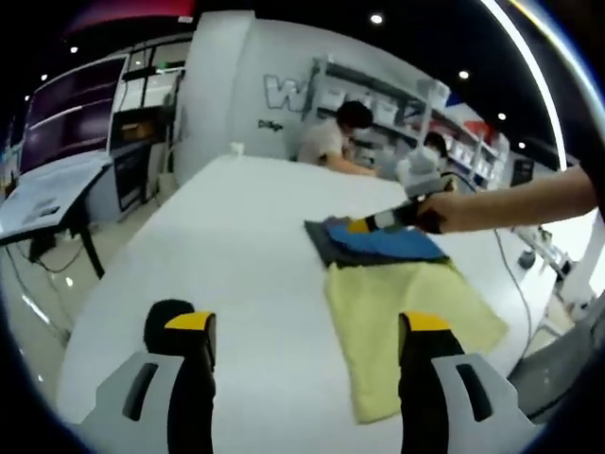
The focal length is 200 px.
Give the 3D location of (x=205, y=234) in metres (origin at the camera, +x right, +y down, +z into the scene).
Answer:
(-0.188, 0.013, 0.341)

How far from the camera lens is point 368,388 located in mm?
152

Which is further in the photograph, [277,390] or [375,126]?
[375,126]

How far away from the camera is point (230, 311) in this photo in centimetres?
21.5

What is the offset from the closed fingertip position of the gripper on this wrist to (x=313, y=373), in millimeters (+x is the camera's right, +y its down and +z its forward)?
(9, 99, 43)

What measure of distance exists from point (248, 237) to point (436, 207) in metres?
0.32

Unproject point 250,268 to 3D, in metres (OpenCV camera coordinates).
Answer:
(-0.086, 0.062, 0.293)

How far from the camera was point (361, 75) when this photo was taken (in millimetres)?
1853

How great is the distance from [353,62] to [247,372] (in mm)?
3280

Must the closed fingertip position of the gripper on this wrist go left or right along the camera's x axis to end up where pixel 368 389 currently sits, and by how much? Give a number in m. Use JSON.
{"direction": "right", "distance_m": 0.067}

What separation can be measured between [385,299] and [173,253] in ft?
1.13

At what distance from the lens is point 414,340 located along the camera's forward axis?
0.225 ft

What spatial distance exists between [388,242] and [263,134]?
98.83 inches

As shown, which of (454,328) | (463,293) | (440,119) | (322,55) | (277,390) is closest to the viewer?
(277,390)

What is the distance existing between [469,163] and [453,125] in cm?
78.4

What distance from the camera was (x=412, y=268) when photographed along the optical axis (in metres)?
0.36

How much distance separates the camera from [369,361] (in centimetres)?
18.3

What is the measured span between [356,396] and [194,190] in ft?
1.93

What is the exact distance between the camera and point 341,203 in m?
0.62

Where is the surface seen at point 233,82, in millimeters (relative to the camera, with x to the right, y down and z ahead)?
(-881, -1726, 1836)

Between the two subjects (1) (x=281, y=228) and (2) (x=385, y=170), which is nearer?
(1) (x=281, y=228)

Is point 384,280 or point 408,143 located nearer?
point 384,280

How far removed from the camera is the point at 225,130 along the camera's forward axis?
6.993ft

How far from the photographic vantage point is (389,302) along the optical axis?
0.896 ft

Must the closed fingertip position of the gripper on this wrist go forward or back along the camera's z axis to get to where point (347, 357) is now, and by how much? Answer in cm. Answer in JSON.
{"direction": "forward", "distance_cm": 6.4}

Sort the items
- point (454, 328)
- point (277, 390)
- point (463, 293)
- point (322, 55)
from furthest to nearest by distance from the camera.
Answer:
point (322, 55), point (463, 293), point (454, 328), point (277, 390)

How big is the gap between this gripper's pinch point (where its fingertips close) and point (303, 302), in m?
0.14
